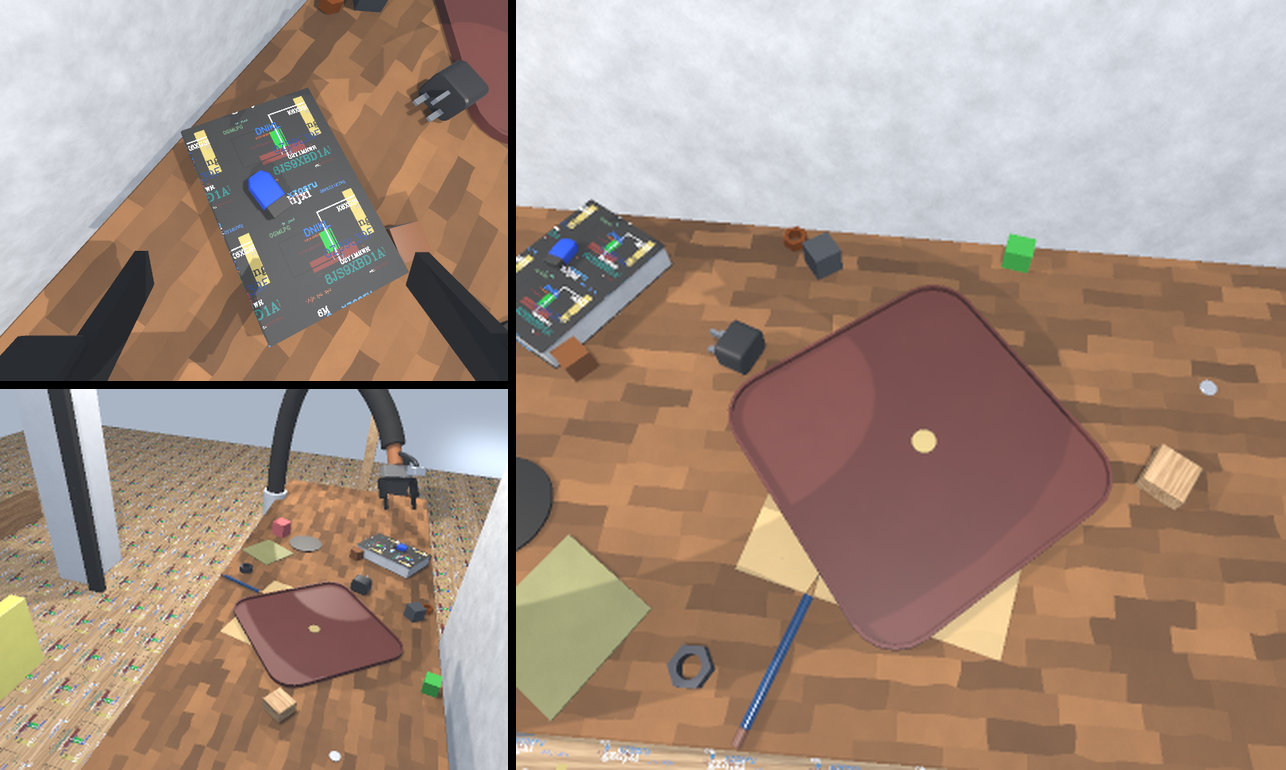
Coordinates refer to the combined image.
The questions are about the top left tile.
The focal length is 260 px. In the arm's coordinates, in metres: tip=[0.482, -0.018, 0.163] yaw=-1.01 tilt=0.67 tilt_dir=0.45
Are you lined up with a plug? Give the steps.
Plug: pixel (268, 194)
Where the gripper would land if lowered vertically: (253, 263)
Offset right in the picture ≈ 0.009 m
Offset up in the picture ≈ 0.051 m
Picture right, in the arm's axes = (cos(yaw), sin(yaw)) = (cos(-1.01), sin(-1.01)) = (0.532, -0.847)
Picture up, in the arm's axes = (-sin(yaw), cos(yaw)) = (0.847, 0.532)
Move = offset right × picture right + offset up × picture up = 0.009 × (0.532, -0.847) + 0.051 × (0.847, 0.532) = (0.048, 0.020) m
Goal = tip + move = (0.482, -0.018) + (0.048, 0.020) = (0.530, 0.002) m
Length of the move = √(0.048² + 0.020²) = 0.052 m
Lined up (within 0.02 m)? 0.052 ≥ 0.02, so no
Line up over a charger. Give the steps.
Charger: pixel (452, 91)
Where the gripper would land if lowered vertically: (253, 263)
Offset right in the picture ≈ 0.193 m
Offset up in the picture ≈ 0.163 m
Picture right, in the arm's axes = (cos(yaw), sin(yaw)) = (cos(-1.01), sin(-1.01)) = (0.532, -0.847)
Picture up, in the arm's axes = (-sin(yaw), cos(yaw)) = (0.847, 0.532)
Move = offset right × picture right + offset up × picture up = 0.193 × (0.532, -0.847) + 0.163 × (0.847, 0.532) = (0.241, -0.077) m
Goal = tip + move = (0.482, -0.018) + (0.241, -0.077) = (0.723, -0.095) m
Length of the move = √(0.241² + (-0.077)²) = 0.253 m
Lined up already (within 0.02 m)? 0.253 ≥ 0.02, so no
